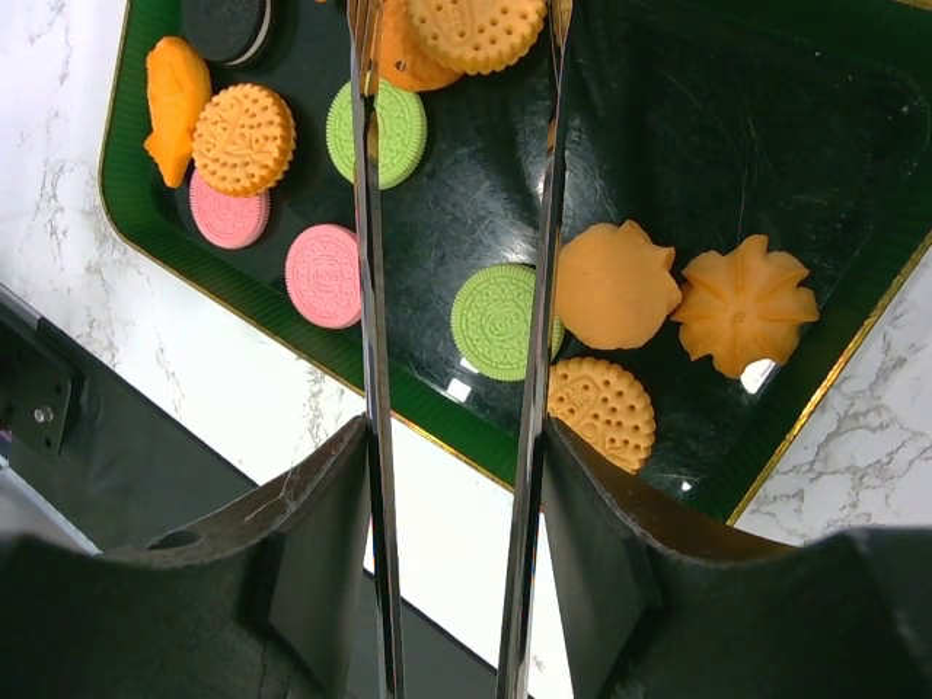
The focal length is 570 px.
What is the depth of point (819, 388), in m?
0.164
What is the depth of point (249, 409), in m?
0.292
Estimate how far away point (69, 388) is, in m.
0.336
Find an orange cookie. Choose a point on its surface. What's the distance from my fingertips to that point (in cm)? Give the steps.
Where the fingertips would meet: pixel (455, 430), depth ≈ 14.9 cm
Orange cookie: pixel (176, 72), depth ≈ 24.8 cm
Forward = object depth − fingertip depth = 24.8 − 14.9 = 9.9 cm
Right of the fingertips ≈ -12.4 cm
Down from the fingertips ≈ -14.3 cm
Straight-line distance = √(forward² + right² + down²) = √(9.9² + (-12.4)² + (-14.3)²) = 21.4 cm
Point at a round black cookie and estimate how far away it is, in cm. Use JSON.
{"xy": [227, 29], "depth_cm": 23.8}
